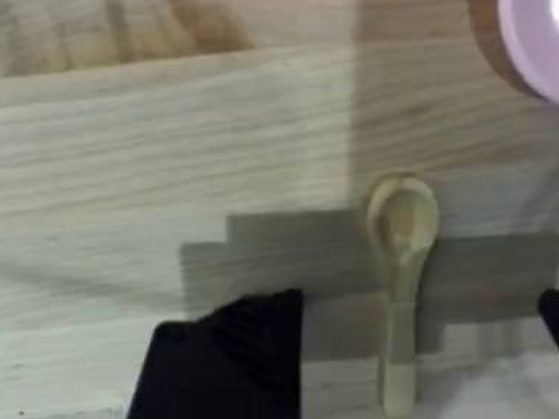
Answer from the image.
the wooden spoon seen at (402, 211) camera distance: 190 mm
